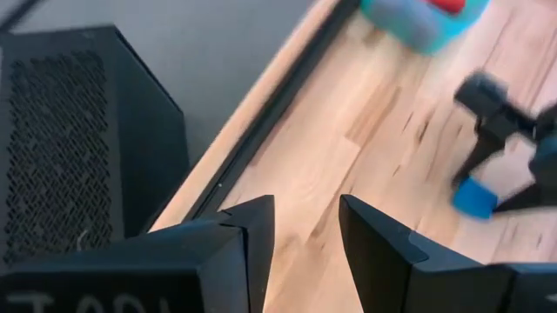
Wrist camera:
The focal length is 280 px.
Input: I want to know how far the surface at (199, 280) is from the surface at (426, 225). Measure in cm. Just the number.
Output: 31.4
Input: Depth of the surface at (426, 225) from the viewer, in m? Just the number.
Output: 0.297
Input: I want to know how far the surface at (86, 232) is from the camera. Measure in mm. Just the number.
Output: 534
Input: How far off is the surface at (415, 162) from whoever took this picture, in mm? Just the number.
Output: 313
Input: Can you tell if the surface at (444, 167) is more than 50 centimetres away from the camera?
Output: no
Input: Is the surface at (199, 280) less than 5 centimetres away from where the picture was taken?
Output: yes
